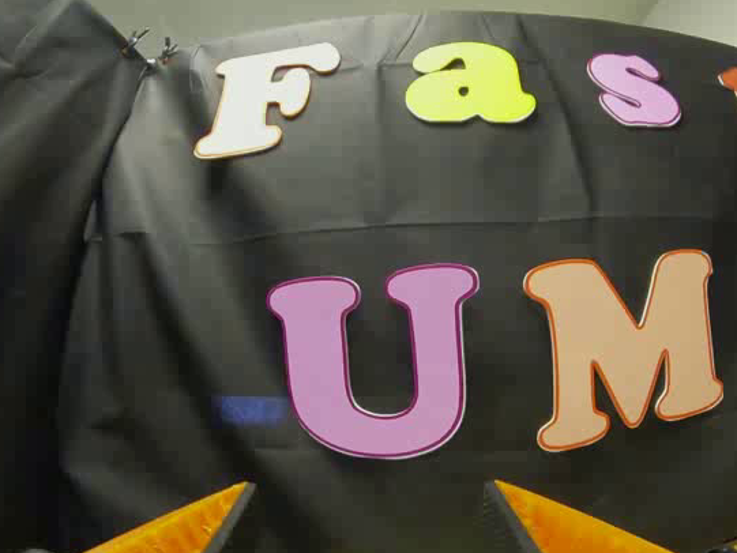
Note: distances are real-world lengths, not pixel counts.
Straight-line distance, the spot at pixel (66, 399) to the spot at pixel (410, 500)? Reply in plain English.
Close to 61.1 centimeters.
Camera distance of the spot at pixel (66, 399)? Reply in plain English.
I'd say 60.1 centimeters.
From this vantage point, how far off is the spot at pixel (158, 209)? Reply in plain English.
The camera is 68.7 centimeters from the spot at pixel (158, 209).
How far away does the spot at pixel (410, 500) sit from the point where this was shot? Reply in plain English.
Approximately 56.6 centimeters.
